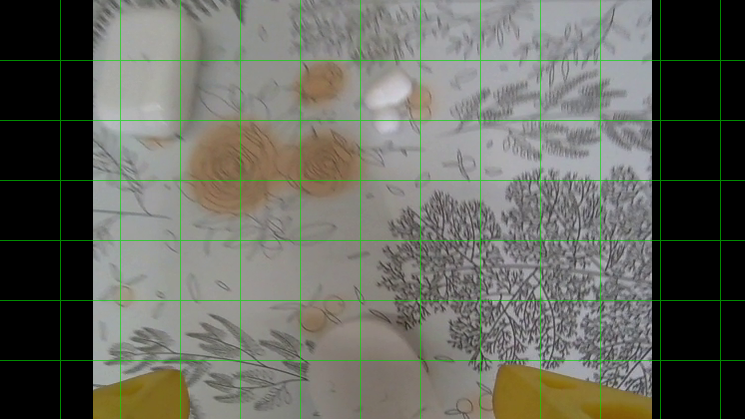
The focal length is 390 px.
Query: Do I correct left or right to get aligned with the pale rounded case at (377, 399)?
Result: right
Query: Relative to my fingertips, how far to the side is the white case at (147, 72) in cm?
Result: 8.3 cm left
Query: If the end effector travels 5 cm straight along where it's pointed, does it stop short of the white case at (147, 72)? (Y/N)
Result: Y
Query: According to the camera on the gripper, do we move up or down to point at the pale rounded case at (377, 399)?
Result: down
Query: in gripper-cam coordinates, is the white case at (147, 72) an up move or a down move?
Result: up
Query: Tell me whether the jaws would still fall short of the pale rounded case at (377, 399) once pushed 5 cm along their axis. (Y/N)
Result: N
